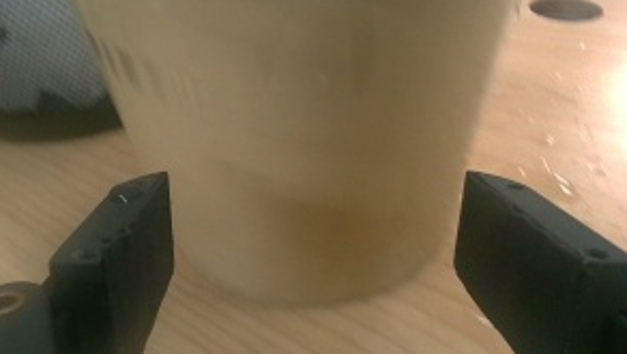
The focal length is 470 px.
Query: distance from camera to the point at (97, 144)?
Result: 26.0 cm
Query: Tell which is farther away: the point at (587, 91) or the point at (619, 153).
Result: the point at (587, 91)
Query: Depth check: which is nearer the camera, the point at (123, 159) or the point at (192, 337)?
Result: the point at (192, 337)
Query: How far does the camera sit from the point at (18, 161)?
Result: 25.1 cm
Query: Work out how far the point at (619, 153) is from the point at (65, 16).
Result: 28.6 cm
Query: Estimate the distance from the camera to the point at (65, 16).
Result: 23.1 cm
